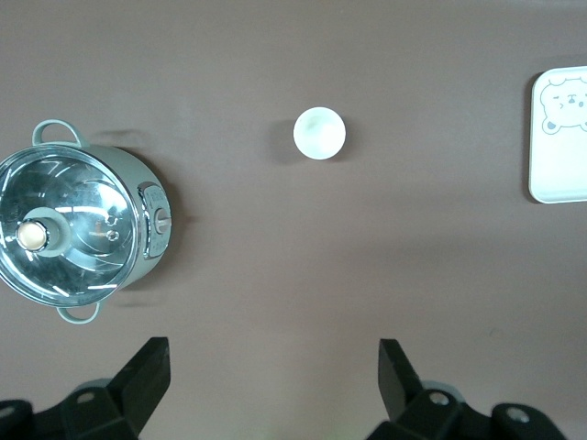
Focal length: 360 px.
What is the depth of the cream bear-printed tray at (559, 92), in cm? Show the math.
Actual size ≈ 21.9 cm
Edges: (558, 69), (558, 202)
Size in pixels = 202 − 69 = 133 px
Depth = focal length × actual size / size in pixels = 360 × 21.9 / 133 = 59.3 cm
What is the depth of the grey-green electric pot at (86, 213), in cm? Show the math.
Actual size ≈ 26.3 cm
Edges: (30, 298), (116, 149)
Size in pixels = √((116 − 30)² + (298 − 149)²) = 172 px
Depth = focal length × actual size / size in pixels = 360 × 26.3 / 172 = 55.0 cm
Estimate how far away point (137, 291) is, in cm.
67.0
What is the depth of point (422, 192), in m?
0.62
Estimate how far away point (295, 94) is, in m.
0.60
